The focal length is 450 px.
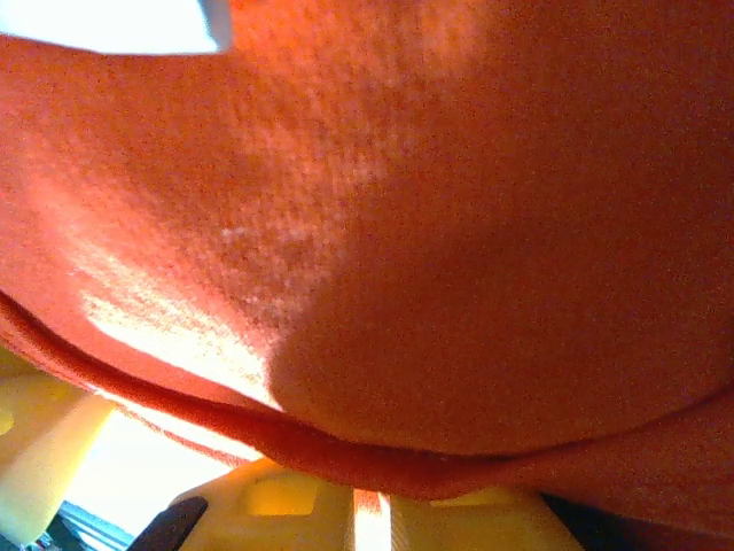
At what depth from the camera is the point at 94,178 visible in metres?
0.06

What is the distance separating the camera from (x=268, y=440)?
0.07 meters

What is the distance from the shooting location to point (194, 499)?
0.06 metres

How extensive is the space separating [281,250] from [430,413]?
0.100ft

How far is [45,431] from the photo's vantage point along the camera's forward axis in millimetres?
99

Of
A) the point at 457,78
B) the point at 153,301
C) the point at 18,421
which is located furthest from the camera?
the point at 18,421

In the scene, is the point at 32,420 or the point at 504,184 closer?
the point at 504,184

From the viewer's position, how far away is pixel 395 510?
0.06m

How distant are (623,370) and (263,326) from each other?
0.05m

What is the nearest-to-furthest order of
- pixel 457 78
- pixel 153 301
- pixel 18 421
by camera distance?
pixel 457 78
pixel 153 301
pixel 18 421

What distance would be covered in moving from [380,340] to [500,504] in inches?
1.09

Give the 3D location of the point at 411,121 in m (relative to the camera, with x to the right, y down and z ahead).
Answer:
(0.004, -0.016, 0.045)

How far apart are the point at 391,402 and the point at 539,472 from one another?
2.2 cm

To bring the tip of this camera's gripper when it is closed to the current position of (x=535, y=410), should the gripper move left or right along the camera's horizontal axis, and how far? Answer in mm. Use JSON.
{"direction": "right", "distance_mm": 20}

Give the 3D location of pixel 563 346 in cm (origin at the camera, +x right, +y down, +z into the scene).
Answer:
(2.3, 0.9, 5.4)

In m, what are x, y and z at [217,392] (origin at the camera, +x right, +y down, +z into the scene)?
(-0.027, 0.021, 0.078)

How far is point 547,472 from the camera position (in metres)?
0.06

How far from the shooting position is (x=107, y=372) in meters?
0.09

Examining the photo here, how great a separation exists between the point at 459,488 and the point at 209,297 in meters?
0.04

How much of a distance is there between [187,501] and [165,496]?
0.510 ft

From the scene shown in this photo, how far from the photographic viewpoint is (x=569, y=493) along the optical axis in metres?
0.06

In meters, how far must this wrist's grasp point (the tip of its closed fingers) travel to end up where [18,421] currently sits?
0.08

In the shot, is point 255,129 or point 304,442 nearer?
point 255,129

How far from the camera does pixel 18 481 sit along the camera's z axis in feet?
0.31

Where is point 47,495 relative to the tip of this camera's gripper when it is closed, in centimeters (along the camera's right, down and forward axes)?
(-7.7, 1.6, 1.1)

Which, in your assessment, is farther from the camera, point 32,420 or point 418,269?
point 32,420
